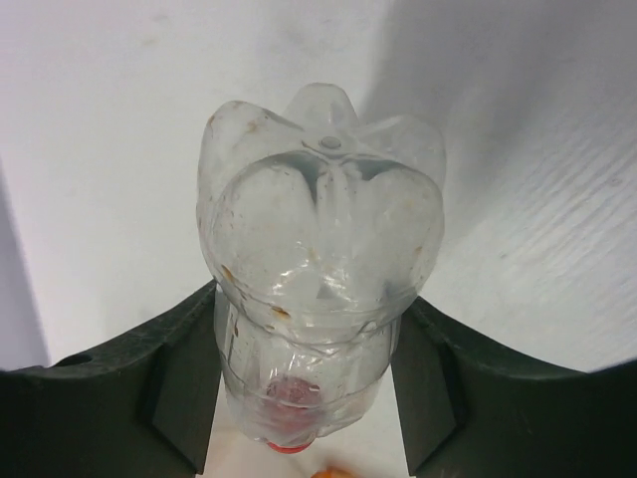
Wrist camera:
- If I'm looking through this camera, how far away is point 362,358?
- approx. 10.6 centimetres
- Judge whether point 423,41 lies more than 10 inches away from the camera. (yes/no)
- no
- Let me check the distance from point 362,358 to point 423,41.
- approx. 11.8 centimetres
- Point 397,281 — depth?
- approx. 9.7 centimetres
